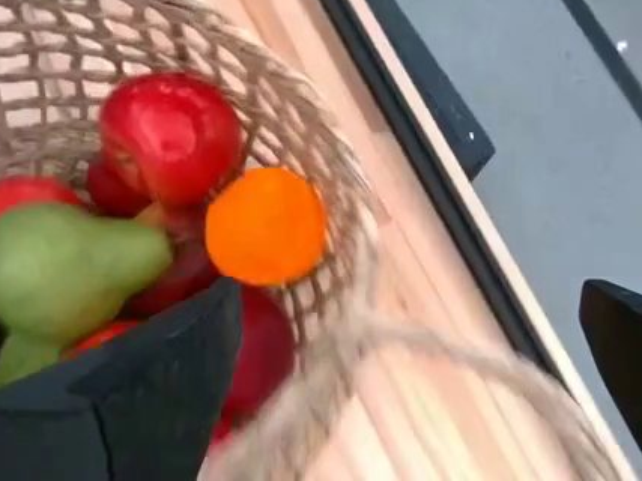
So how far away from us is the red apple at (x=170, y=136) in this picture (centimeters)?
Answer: 27.3 centimeters
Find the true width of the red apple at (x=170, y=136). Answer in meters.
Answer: 0.076 meters
